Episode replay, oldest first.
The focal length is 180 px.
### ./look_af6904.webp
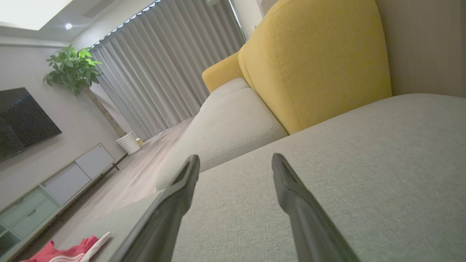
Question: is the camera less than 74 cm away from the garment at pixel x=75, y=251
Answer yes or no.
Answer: yes

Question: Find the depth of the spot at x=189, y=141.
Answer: about 84 cm

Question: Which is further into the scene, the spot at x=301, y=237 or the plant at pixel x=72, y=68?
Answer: the plant at pixel x=72, y=68

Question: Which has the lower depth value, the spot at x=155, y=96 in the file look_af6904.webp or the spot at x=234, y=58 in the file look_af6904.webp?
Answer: the spot at x=234, y=58 in the file look_af6904.webp

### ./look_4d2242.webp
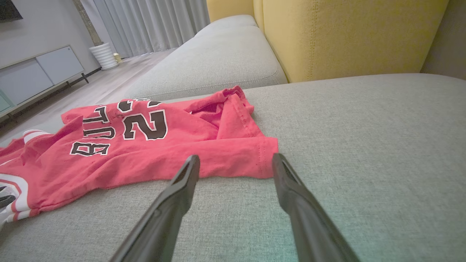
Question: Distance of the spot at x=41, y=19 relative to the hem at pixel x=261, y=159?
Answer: about 353 cm

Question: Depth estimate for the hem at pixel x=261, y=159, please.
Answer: about 16 cm

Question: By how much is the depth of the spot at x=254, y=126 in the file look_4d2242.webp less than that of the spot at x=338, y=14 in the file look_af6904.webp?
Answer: 21 cm

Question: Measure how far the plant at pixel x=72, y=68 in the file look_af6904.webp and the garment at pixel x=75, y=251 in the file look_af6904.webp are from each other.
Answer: about 342 cm

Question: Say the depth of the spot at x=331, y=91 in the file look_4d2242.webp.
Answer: about 29 cm

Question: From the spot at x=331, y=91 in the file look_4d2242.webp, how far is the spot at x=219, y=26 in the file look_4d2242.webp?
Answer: about 164 cm

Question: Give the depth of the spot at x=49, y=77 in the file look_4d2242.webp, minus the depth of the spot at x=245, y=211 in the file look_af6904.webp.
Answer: 162 cm

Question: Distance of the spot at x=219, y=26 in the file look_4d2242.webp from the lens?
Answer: about 158 cm

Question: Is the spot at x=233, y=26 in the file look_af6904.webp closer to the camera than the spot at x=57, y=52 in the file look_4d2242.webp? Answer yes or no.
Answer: no

